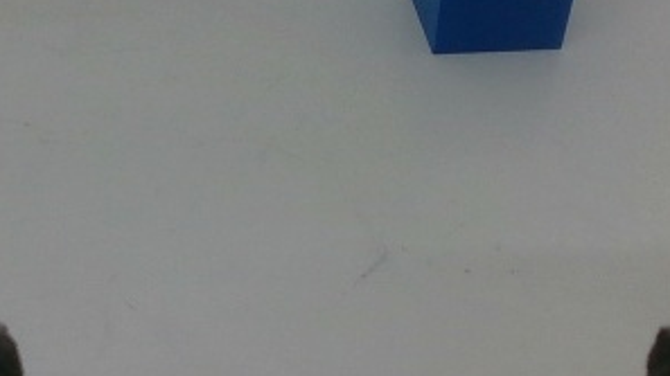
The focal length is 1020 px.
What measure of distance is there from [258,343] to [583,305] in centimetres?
9.4

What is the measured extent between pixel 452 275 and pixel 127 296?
9.5 cm

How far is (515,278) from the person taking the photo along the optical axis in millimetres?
305

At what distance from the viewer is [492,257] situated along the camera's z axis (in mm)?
311

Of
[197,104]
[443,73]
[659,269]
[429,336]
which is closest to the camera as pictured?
[429,336]

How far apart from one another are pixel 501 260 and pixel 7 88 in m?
0.182

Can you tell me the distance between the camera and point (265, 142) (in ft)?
1.127

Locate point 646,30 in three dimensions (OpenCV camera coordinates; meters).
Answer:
(0.122, -0.062, 0.408)

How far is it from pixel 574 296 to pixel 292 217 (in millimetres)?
86

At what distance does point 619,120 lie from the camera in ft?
1.196

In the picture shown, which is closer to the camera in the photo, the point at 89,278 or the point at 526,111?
the point at 89,278

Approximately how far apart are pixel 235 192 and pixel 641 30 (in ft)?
0.608

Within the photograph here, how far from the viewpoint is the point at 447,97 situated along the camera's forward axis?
1.212ft

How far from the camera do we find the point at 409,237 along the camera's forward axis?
0.314 metres

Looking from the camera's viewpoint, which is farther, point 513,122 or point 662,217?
point 513,122

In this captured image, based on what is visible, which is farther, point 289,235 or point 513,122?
point 513,122

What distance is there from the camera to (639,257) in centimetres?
31.5

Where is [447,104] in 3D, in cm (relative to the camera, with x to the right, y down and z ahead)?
(4.0, -3.0, 36.6)

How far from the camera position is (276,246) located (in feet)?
1.011

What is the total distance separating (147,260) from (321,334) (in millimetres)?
57

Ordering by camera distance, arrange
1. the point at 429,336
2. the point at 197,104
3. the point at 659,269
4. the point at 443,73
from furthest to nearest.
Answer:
1. the point at 443,73
2. the point at 197,104
3. the point at 659,269
4. the point at 429,336

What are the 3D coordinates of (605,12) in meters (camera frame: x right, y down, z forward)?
(0.109, -0.071, 0.417)

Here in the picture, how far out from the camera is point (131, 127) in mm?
345
